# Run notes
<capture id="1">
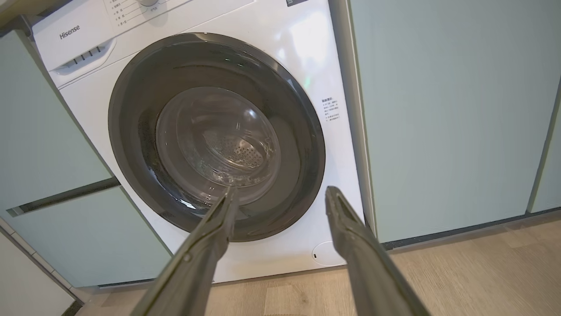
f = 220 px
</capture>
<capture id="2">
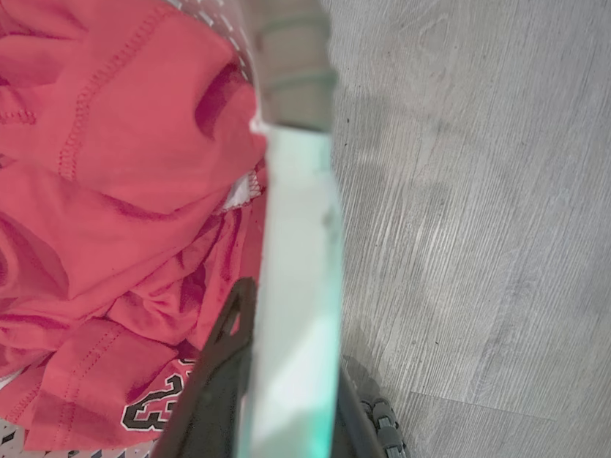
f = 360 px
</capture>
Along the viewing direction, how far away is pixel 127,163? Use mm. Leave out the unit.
115
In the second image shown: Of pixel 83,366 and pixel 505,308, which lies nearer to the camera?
pixel 83,366
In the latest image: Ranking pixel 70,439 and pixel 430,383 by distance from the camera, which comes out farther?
pixel 430,383
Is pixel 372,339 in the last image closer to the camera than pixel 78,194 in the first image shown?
yes
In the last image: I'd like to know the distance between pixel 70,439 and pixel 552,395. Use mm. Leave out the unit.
536
